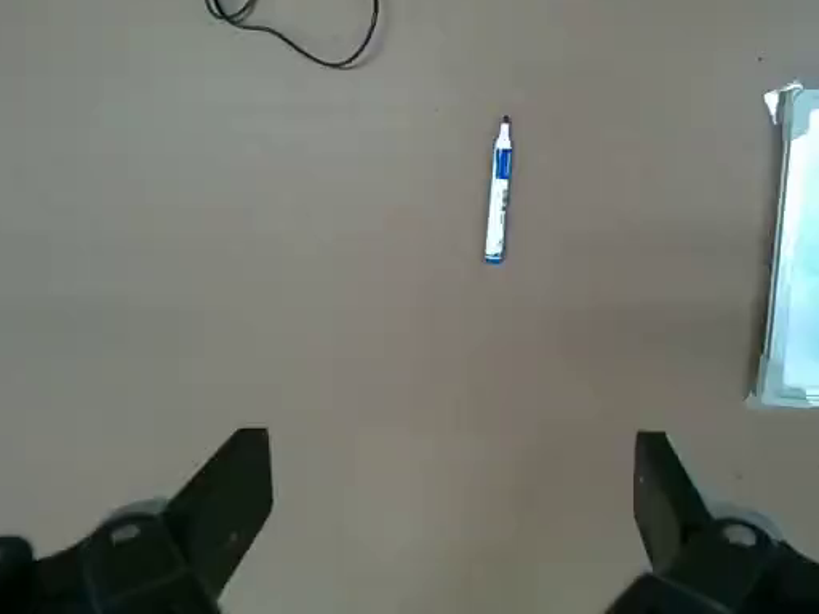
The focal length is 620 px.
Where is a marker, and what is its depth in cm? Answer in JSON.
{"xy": [503, 146], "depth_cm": 57.7}
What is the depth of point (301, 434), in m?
0.624
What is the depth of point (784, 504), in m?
0.610
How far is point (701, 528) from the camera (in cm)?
10.0
